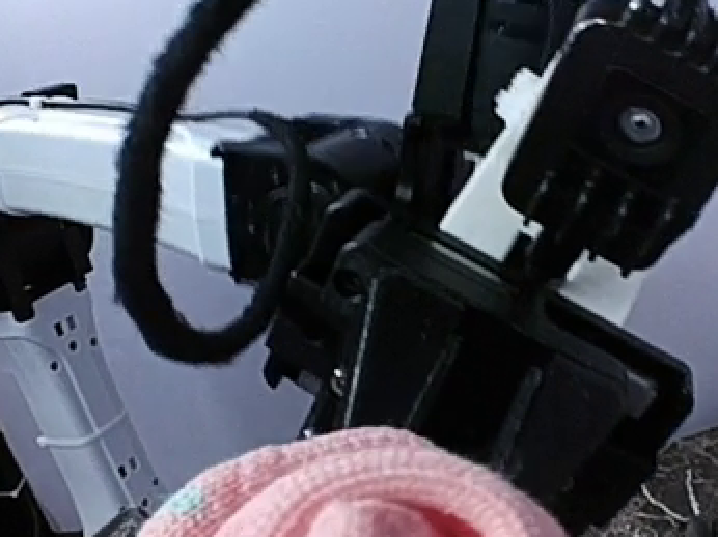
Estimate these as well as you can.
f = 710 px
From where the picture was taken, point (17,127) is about 0.329 meters away.
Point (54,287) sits 0.409 meters from the camera.
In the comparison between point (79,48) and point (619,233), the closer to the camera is point (619,233).
